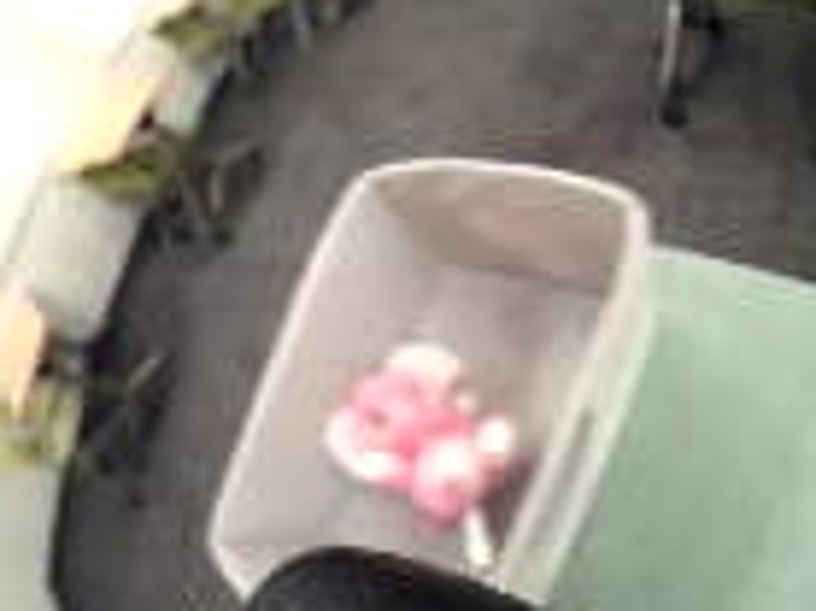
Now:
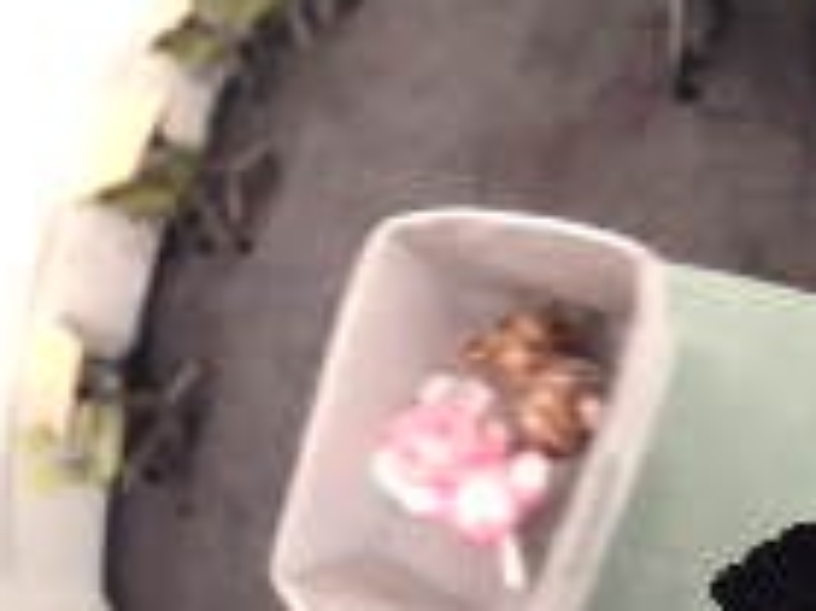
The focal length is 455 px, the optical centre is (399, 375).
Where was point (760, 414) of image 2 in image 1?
[741, 397]
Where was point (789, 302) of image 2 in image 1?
[772, 288]
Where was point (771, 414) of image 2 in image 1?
[753, 398]
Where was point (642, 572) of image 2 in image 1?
[613, 559]
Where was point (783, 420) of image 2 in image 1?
[765, 404]
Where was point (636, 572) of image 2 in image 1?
[607, 560]
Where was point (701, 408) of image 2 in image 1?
[680, 389]
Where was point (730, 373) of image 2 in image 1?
[711, 354]
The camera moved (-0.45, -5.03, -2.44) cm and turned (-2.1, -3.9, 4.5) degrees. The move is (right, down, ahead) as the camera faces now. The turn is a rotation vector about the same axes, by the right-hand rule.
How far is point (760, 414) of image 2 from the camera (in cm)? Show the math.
In image 1: (741, 397)
Lens distortion: too large to triangulate
Estimated depth ≈ 33.1 cm
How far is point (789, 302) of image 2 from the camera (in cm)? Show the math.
In image 1: (772, 288)
Lens distortion: too large to triangulate
Estimated depth ≈ 32.8 cm
